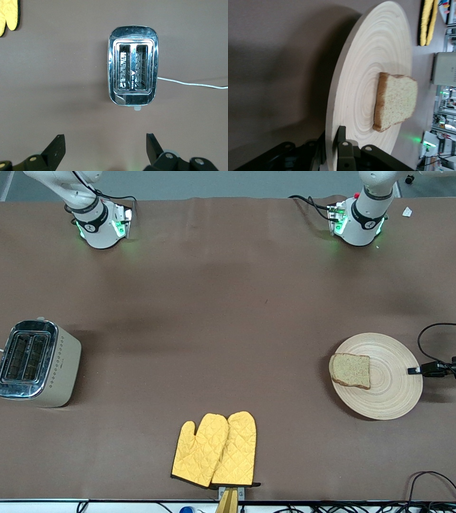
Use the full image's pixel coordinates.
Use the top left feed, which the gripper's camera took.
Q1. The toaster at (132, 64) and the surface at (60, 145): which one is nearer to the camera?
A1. the surface at (60, 145)

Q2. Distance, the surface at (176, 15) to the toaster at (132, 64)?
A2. about 33 centimeters

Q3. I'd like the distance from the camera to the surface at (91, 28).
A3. about 58 centimeters

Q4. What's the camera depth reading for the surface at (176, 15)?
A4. about 56 centimeters

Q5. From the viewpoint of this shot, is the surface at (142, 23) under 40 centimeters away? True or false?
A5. false

